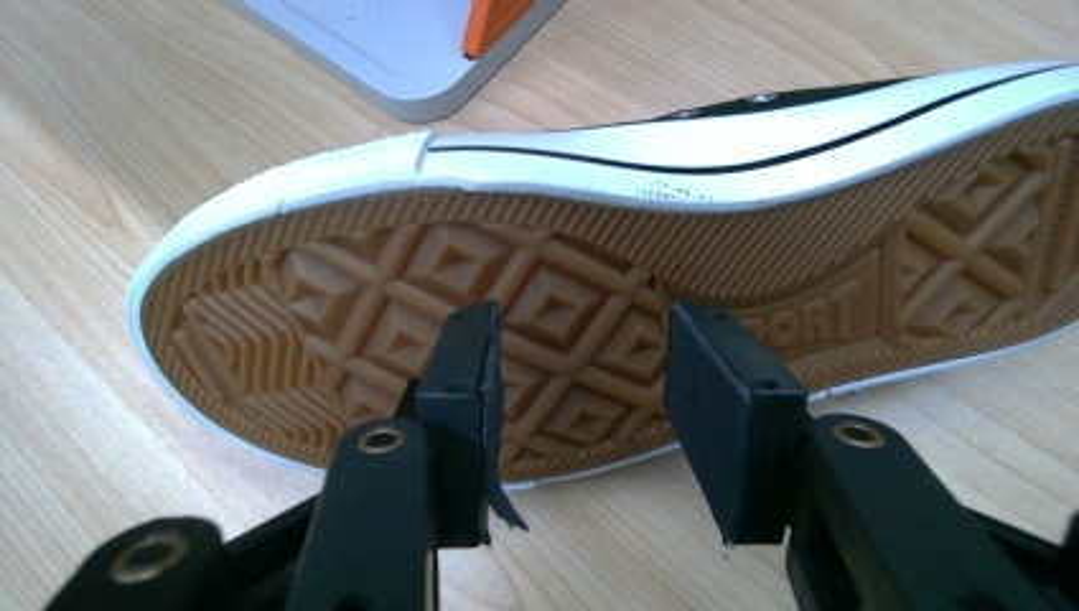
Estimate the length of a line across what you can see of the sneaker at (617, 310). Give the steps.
Actual size ≈ 8.2 cm
Endpoints: (596, 128), (634, 457)
Size in pixels = √((634 − 596)² + (457 − 128)²) = 331 px
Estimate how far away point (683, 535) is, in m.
0.157
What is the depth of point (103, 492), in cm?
16.9
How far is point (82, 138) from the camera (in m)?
0.215
